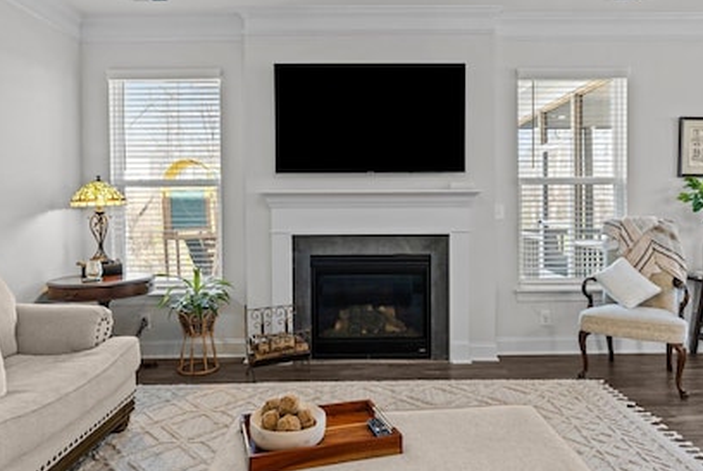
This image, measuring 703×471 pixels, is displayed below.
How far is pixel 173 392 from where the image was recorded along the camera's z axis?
13.2ft

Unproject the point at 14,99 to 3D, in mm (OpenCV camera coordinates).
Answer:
(-2161, -877, 4023)

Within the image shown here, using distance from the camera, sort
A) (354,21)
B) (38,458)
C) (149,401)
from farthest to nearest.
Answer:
(354,21) → (149,401) → (38,458)

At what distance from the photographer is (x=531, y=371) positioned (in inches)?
175

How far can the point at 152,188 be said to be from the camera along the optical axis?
4998 mm

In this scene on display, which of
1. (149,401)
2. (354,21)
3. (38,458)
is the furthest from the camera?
(354,21)

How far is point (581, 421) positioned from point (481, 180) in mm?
1972

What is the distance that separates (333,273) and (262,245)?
0.58 metres

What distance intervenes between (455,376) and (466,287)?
0.71 m

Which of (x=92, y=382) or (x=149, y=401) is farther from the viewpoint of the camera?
(x=149, y=401)

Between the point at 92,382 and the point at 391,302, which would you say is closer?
the point at 92,382

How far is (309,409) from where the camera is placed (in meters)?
2.10

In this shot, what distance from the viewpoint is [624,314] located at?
4078mm

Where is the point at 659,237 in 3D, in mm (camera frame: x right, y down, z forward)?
(2208, 10, 4433)

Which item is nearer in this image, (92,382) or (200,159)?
(92,382)

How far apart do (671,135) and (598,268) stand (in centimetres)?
120

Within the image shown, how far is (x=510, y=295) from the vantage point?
4.95 metres

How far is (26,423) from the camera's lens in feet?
7.61

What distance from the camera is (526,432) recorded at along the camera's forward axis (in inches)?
84.5

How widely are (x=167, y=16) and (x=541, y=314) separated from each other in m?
3.74

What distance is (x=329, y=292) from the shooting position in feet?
15.8

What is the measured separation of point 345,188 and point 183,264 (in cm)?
144

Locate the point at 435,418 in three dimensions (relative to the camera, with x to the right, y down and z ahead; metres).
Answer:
(0.31, 0.67, 2.31)
